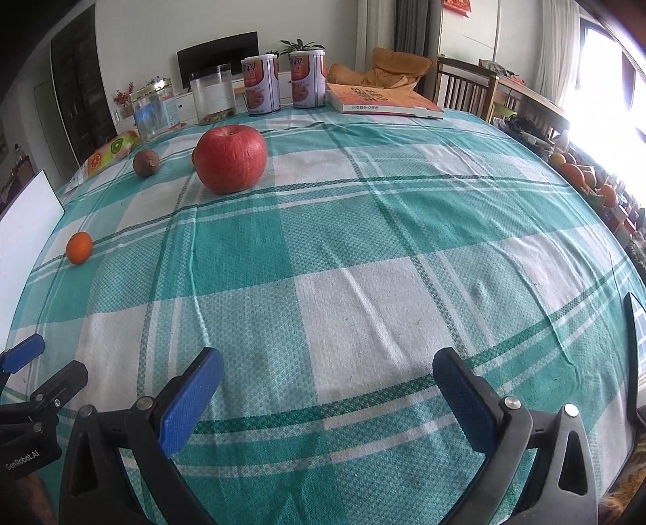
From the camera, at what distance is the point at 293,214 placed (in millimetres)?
185

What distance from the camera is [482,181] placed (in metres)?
0.229

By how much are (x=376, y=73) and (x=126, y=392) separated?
238.0 centimetres

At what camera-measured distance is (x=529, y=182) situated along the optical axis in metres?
0.247

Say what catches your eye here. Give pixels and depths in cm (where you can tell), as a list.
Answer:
- brown fruit (146, 162): 23.0 cm
- apple (231, 158): 17.2 cm
- large orange (79, 247)

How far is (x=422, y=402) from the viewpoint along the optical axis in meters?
0.101

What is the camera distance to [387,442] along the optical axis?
9.1 cm

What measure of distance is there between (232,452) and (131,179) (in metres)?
0.370

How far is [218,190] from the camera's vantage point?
19.3 cm

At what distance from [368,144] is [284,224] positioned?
17.2cm

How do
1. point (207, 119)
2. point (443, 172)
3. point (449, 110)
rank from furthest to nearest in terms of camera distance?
point (449, 110), point (207, 119), point (443, 172)

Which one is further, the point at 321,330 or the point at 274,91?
the point at 274,91

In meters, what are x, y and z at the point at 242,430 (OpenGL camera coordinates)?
(-0.038, -0.069, -0.092)

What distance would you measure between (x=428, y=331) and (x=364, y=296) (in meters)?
0.041

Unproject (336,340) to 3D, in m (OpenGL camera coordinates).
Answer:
(0.005, -0.031, -0.123)

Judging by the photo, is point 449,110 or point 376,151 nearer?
point 376,151

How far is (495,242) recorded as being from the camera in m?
0.168

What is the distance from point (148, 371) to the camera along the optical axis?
10.6 centimetres
